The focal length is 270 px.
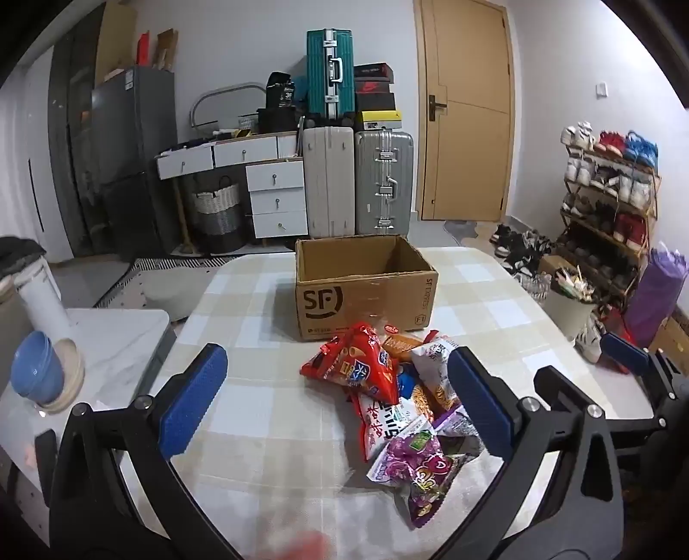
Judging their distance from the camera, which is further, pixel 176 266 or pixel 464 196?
pixel 464 196

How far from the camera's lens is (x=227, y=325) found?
515 mm

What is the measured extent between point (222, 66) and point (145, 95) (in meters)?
0.691

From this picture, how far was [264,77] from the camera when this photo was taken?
1648 millimetres

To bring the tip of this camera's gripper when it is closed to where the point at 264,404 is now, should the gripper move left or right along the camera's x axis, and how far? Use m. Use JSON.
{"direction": "left", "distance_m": 0.114}

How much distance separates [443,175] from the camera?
7.577ft

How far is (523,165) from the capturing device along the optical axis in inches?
86.31

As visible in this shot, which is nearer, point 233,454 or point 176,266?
point 233,454

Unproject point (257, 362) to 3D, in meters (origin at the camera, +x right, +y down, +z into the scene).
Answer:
(-0.143, 0.157, 0.431)

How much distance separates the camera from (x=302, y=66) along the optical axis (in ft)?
5.337

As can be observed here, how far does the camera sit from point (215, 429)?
0.308 meters

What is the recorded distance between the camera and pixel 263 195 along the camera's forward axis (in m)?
1.769

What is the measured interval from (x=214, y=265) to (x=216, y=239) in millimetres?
245

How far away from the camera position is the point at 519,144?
213.5cm

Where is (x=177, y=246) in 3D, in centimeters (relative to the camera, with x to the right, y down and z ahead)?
(-141.1, -22.4, 199.8)

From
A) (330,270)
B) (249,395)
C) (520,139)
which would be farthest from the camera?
(520,139)

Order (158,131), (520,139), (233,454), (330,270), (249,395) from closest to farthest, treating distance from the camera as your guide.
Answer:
(233,454) < (249,395) < (330,270) < (158,131) < (520,139)

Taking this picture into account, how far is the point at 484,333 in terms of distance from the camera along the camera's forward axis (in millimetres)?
450

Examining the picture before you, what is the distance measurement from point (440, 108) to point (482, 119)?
46.6 centimetres

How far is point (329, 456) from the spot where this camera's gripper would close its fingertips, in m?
0.253

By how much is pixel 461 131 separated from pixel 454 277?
2168mm

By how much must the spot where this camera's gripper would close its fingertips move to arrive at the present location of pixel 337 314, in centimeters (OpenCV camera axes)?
(-0.4, 3.5, 30.9)

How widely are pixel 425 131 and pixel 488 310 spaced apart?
7.043 ft

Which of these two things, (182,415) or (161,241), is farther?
(161,241)

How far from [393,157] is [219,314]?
154.8cm

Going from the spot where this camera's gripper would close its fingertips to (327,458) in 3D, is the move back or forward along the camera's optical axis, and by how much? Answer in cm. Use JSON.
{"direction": "forward", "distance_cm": 14.8}

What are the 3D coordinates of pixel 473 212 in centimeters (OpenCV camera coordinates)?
(141.0, -63.0, 250.2)
